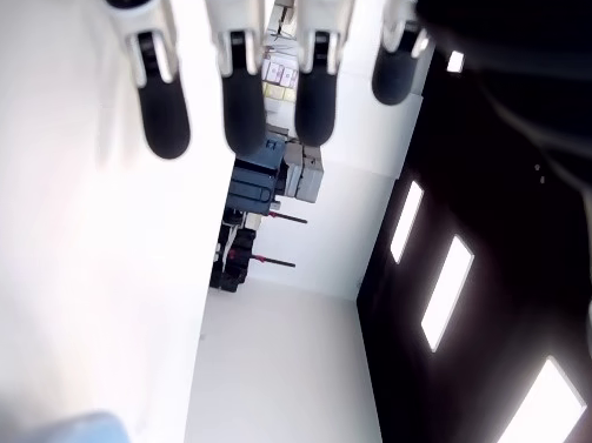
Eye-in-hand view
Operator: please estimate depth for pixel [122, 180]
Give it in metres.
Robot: ~0.15 m
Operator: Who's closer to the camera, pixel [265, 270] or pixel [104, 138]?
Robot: pixel [104, 138]
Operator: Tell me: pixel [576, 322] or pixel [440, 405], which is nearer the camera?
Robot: pixel [576, 322]
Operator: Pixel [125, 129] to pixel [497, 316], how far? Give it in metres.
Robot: ~2.79 m
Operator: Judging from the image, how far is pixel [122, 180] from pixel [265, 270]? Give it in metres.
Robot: ~4.22 m
